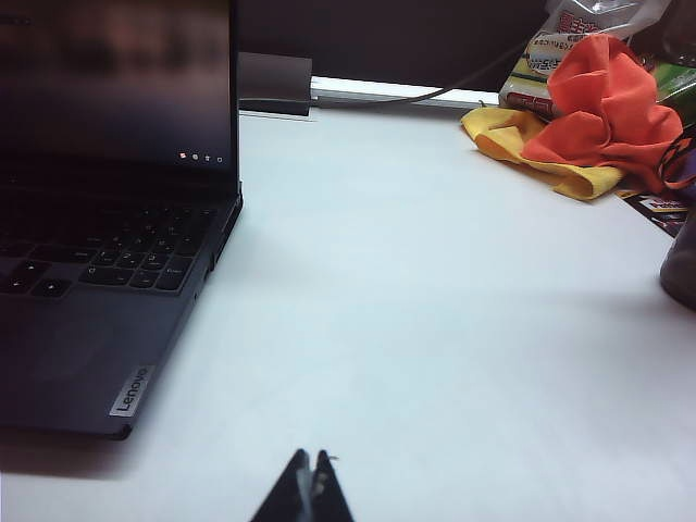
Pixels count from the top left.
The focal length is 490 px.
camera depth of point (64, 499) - 21 centimetres
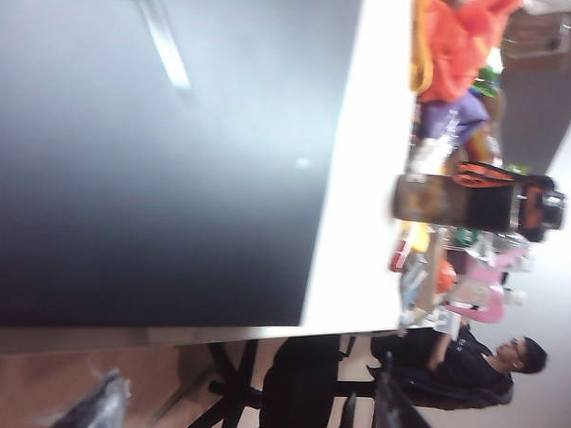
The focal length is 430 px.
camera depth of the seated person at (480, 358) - 291 centimetres
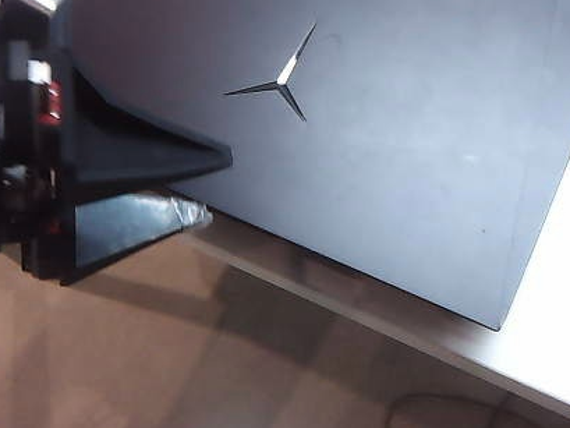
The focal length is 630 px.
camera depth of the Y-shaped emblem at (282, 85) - 41 centimetres
